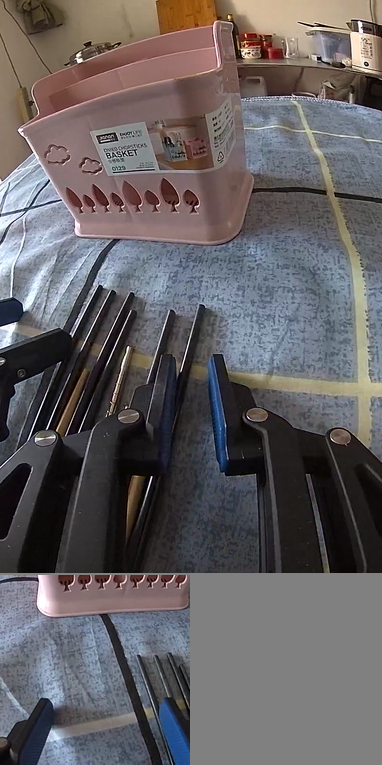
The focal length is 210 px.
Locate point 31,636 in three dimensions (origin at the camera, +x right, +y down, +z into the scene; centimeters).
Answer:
(-4.8, -2.4, 15.1)

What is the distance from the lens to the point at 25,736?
83 millimetres

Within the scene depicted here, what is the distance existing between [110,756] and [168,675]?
69 mm

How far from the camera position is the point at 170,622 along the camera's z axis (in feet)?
0.549

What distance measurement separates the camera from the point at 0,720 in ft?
0.390

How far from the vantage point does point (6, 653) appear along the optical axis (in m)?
0.142

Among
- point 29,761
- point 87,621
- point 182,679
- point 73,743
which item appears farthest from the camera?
point 87,621

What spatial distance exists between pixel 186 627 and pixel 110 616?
6.7cm

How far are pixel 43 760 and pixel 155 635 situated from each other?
0.401 feet

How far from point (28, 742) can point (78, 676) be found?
65 millimetres

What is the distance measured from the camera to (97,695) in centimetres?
13.2

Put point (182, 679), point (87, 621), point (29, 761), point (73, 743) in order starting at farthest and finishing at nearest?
point (87, 621)
point (182, 679)
point (73, 743)
point (29, 761)

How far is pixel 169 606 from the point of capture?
17.7 centimetres

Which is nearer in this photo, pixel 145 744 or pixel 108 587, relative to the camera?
pixel 145 744

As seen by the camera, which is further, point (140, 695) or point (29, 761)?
point (140, 695)

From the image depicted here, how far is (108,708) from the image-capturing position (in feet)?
0.421

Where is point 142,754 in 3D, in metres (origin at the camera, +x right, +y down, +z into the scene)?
(0.028, 0.051, 0.114)

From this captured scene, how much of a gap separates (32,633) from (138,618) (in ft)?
0.289

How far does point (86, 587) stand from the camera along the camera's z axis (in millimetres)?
154

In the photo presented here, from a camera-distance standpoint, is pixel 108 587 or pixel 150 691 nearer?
pixel 150 691

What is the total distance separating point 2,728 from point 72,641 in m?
0.080

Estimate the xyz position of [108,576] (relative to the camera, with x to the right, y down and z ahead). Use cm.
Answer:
(1.0, -7.1, 14.6)

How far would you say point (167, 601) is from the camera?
0.572 feet
